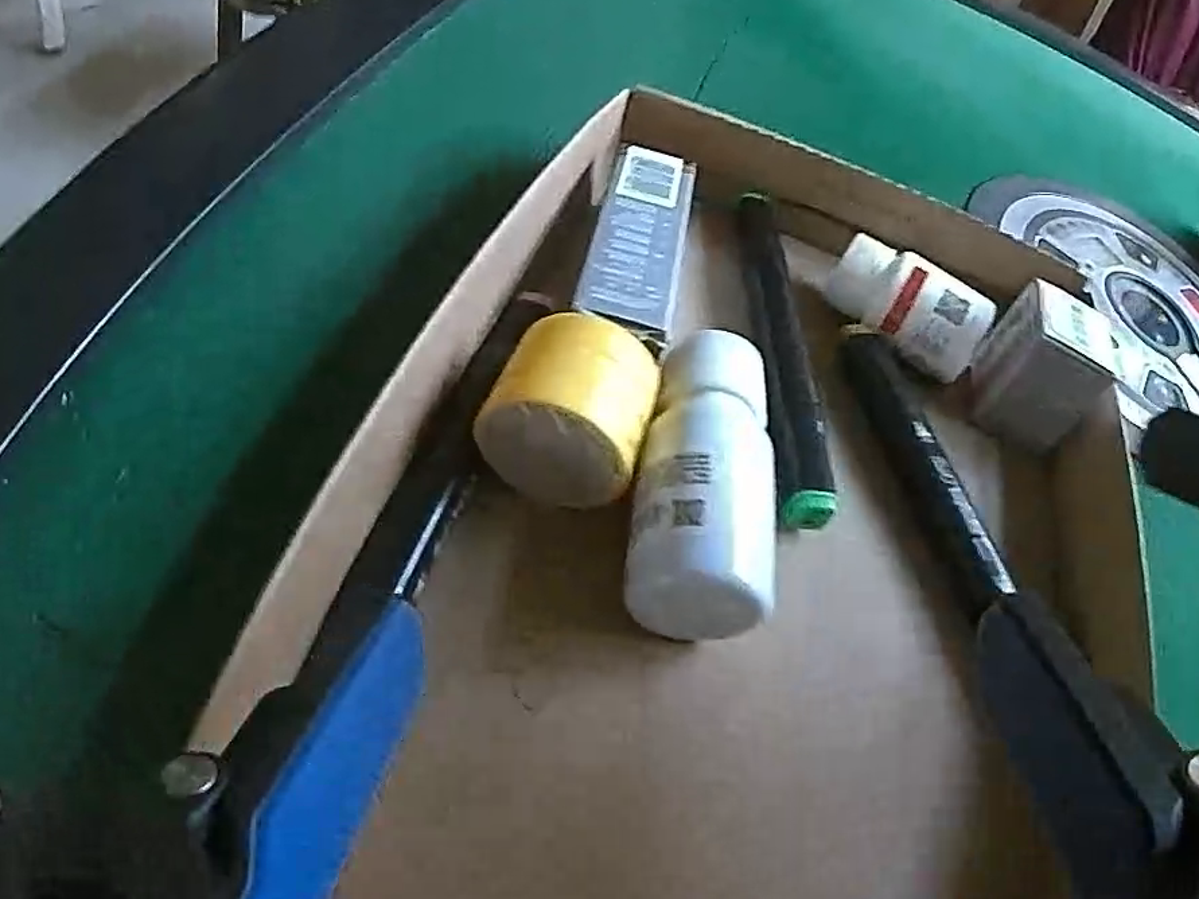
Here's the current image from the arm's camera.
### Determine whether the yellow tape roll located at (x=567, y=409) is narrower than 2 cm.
no

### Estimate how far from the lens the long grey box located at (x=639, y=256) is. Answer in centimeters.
about 24.4 cm

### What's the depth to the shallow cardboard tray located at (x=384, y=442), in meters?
about 0.181 m

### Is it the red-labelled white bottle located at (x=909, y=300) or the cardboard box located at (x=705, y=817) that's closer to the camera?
the cardboard box

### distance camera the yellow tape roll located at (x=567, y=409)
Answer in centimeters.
about 18.5 cm

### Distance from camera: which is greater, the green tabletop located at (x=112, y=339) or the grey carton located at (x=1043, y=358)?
the grey carton

